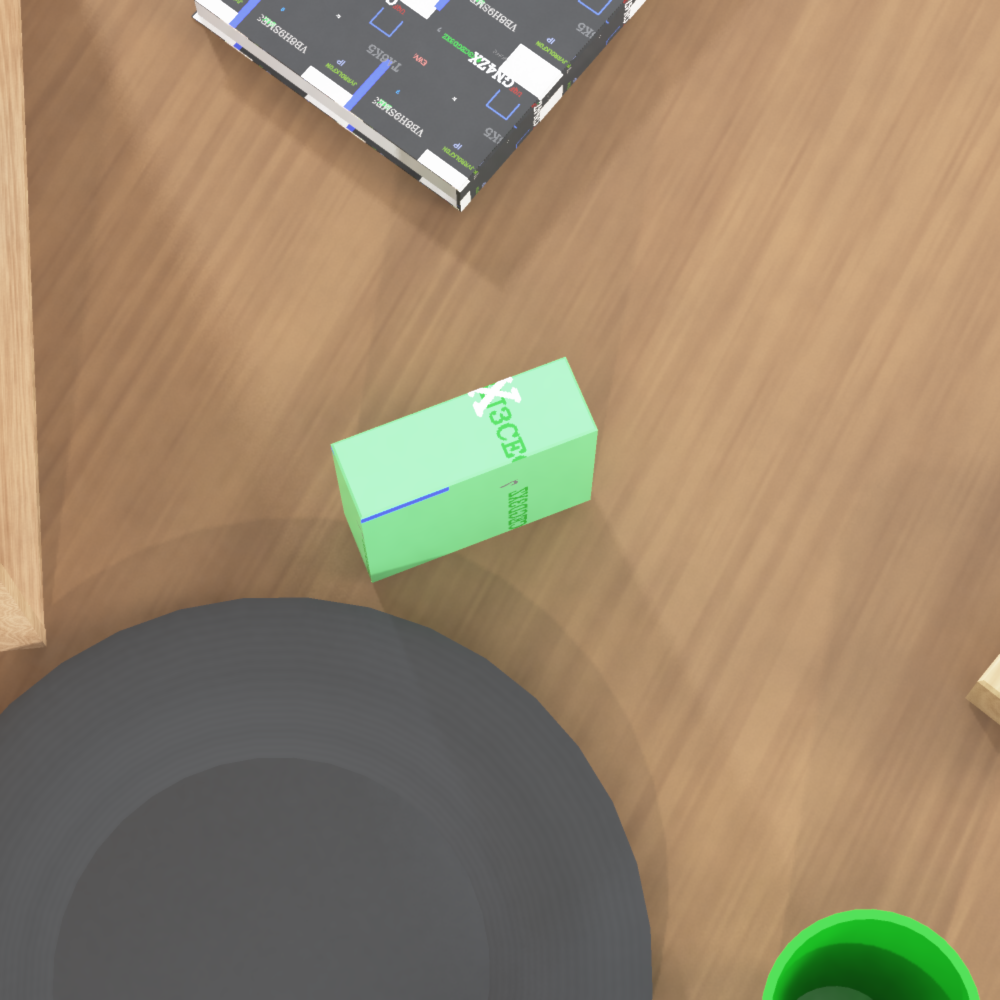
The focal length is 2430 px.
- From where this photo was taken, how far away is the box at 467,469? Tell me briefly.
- Seen from the camera, the box at 467,469 lies at a depth of 80.0 centimetres.
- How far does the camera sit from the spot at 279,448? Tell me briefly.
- From where the picture was taken, the spot at 279,448 is about 88.2 centimetres away.
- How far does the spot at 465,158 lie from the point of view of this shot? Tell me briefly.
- Along the camera's viewing axis, the spot at 465,158 is 89.9 centimetres out.
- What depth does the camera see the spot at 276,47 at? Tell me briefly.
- In camera coordinates, the spot at 276,47 has a depth of 91.3 centimetres.
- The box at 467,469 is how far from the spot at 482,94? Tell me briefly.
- A string stretched from the spot at 482,94 to the box at 467,469 would measure 17.7 centimetres.
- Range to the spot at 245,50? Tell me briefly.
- The distance between the lens and the spot at 245,50 is 93.2 centimetres.
